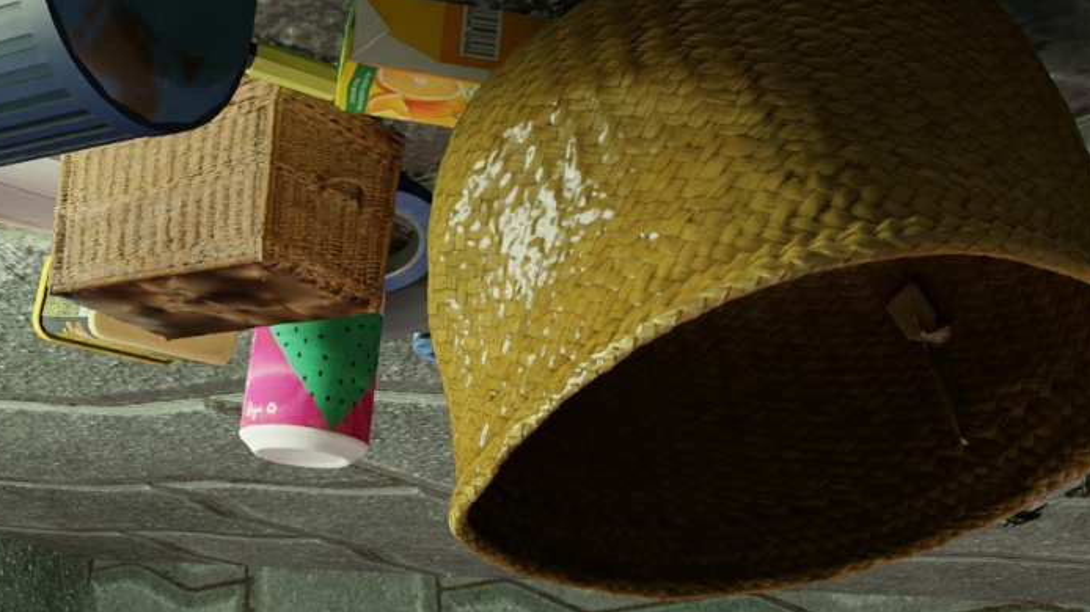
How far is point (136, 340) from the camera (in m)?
1.078
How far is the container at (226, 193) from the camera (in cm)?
85.9
